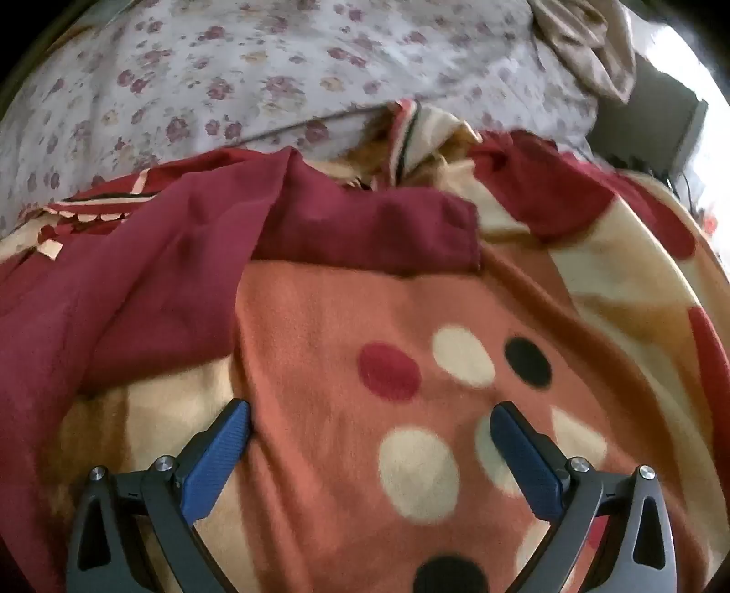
**Question:** Depth reading at point [361, 484]?
A: 66 millimetres
B: 93 millimetres
**Answer:** B

**Question:** Point [233, 120] and point [562, 118]: which of them is farther from the lens?
A: point [233, 120]
B: point [562, 118]
**Answer:** B

**Question:** Which one is deeper in the image, point [426, 384] or point [436, 165]?
A: point [436, 165]
B: point [426, 384]
**Answer:** A

**Question:** What's the camera depth reading for point [552, 413]?
A: 117 millimetres
B: 59 millimetres
**Answer:** A

